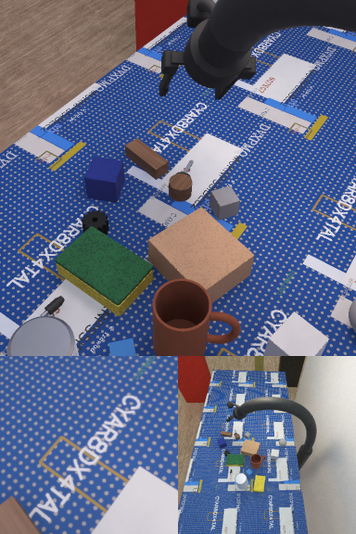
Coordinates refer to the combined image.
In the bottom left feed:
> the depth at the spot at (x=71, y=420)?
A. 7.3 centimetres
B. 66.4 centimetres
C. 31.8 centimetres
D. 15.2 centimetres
C.
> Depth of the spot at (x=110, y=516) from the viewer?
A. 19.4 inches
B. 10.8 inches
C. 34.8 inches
B.
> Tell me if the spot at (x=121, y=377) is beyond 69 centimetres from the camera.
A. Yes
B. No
B.
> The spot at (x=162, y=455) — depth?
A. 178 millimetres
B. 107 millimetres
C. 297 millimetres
C.
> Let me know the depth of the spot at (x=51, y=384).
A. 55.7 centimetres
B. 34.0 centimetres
B.
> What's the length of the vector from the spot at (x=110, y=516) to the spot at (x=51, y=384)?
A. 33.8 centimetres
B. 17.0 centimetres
B.
